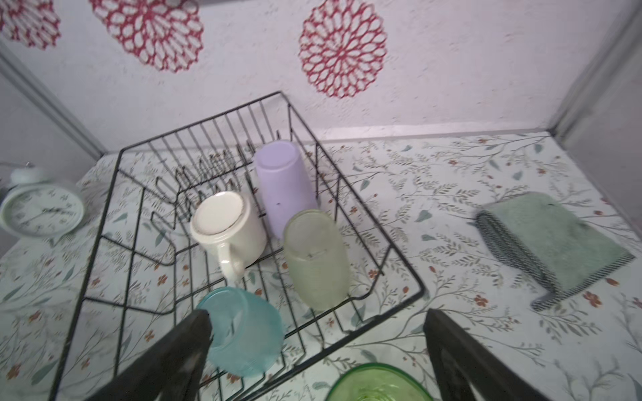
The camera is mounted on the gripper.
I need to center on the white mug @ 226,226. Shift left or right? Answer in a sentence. The white mug @ 226,226 is positioned to the gripper's left.
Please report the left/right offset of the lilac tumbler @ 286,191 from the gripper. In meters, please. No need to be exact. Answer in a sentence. The left/right gap between the gripper fingers and the lilac tumbler @ 286,191 measures 0.04 m to the left.
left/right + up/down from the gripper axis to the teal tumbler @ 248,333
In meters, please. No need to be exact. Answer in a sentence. Aligning the claw with the teal tumbler @ 248,333 in the tool frame takes 0.06 m to the left and 0.11 m down.
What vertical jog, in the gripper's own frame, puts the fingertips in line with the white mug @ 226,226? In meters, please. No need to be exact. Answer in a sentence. In the gripper frame, the vertical correction needed to align with the white mug @ 226,226 is 0.07 m down.
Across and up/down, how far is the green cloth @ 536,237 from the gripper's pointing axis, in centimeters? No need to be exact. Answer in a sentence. Aligning the claw with the green cloth @ 536,237 in the gripper frame takes 31 cm to the right and 10 cm down.
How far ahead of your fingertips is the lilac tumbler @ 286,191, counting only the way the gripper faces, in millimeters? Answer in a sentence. Looking down the gripper's axis, the fingertips are behind the lilac tumbler @ 286,191 by 199 mm.
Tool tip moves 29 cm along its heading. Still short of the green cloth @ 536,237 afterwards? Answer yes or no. No
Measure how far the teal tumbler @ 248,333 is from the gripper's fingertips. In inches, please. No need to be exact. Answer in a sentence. The separation between the fingertips and the teal tumbler @ 248,333 measures 6 in.
